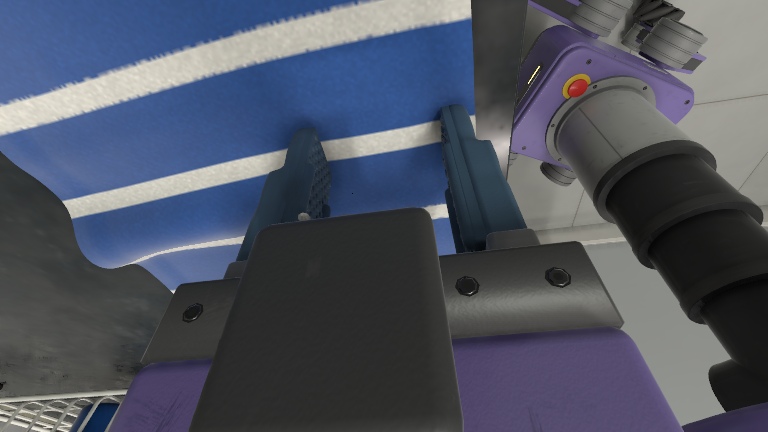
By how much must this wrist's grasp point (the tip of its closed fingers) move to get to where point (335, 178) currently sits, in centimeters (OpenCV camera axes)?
(-2.4, 1.4, 1.5)

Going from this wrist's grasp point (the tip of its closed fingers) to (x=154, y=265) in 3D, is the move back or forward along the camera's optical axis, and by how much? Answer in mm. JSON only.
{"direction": "forward", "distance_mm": 63}

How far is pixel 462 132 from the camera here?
0.409 ft

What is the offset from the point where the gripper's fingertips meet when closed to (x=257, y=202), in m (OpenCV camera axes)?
(-0.065, 0.026, 0.020)

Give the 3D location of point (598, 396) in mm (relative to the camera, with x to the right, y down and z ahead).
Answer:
(33, 27, 51)

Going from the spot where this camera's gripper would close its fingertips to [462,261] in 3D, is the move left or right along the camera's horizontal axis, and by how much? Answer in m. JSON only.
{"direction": "right", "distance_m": 0.018}

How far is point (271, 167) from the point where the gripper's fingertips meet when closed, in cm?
5.5

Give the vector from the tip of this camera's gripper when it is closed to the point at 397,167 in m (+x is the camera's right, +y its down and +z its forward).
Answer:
(0.008, 0.010, 0.010)

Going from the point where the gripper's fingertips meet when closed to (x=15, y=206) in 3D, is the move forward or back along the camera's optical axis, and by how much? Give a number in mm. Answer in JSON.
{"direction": "forward", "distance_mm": 32}

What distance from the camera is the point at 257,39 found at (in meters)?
0.12

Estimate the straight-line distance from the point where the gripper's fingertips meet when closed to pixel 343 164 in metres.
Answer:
0.02

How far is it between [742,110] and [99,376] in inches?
67.36

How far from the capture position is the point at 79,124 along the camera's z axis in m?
0.15

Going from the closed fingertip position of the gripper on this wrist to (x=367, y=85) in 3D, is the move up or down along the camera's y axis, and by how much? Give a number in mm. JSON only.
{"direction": "up", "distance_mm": 19}

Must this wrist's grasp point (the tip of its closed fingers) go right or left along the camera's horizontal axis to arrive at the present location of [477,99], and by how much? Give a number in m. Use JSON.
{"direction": "right", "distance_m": 0.041}

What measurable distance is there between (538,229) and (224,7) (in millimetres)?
1557

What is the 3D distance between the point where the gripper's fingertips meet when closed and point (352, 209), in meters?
0.04

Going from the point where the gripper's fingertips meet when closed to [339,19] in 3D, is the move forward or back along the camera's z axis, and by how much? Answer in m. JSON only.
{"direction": "back", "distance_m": 0.036}

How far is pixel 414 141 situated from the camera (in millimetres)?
154

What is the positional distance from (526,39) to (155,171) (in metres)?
1.03
